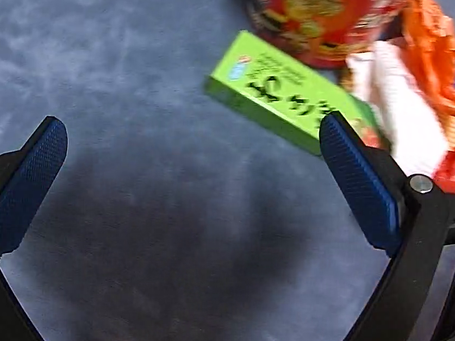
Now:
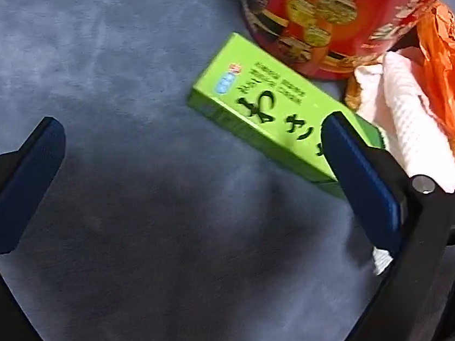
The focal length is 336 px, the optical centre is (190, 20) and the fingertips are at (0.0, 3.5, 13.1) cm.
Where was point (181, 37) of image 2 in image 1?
[196, 37]
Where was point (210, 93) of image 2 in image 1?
[224, 79]
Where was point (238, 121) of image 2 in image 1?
[250, 102]
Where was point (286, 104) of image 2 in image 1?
[289, 86]
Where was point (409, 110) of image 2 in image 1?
[396, 88]
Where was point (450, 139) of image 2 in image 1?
[437, 114]
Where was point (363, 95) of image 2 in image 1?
[356, 79]
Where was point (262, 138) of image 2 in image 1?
[270, 115]
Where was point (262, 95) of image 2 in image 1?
[269, 79]
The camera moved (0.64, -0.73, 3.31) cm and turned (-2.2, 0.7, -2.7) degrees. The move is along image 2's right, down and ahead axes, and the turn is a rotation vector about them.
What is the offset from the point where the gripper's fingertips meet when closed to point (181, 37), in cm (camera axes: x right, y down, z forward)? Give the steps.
In image 1: (196, 37)
Lens distortion: small
Corrected for the turn = (196, 37) rotated by (2.2, -0.7, 2.7) degrees = (191, 24)
Disparity in y = 24 - 37 = -13 px
Pixels from centre = 24 - 20 = 4 px
Depth = (focal length × move down - pixels from centre × move ahead) / disparity = (336 × (-0.73) - 4 × 3.31) / (-13) = (-245.28 - 13.24) / (-13) = -258.52 / (-13) = 19.9 cm
Right of the camera = (x - centre x) × depth / focal length = (181 - 190) × 19.9 / 336 = -0.5 cm
Down from the camera = (y - centre y) × depth / focal length = (37 - 20) × 19.9 / 336 = 1.0 cm
Offset = (right, down, depth) - fingertips = (-0.5, 1.0, 19.9) - (0.0, 3.5, 13.1) = (-0.5, -2.5, 6.8) cm
Between the fingers? no
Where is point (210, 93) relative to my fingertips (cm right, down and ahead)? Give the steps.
In image 1: (224, 79)
Lens distortion: small
Corrected for the turn = (224, 79) rotated by (2.2, -0.7, 2.7) degrees = (217, 67)
Disparity in y = 67 - 93 = -26 px
Pixels from centre = 67 - 20 = 47 px
Depth = (focal length × move down - pixels from centre × move ahead) / disparity = (336 × (-0.73) - 47 × 3.31) / (-26) = (-245.28 - 155.57) / (-26) = -400.85 / (-26) = 15.4 cm
Right of the camera = (x - centre x) × depth / focal length = (210 - 190) × 15.4 / 336 = 0.9 cm
Down from the camera = (y - centre y) × depth / focal length = (93 - 20) × 15.4 / 336 = 3.3 cm
Offset = (right, down, depth) - fingertips = (0.9, 3.3, 15.4) - (0.0, 3.5, 13.1) = (0.9, -0.2, 2.3) cm
Between the fingers? no
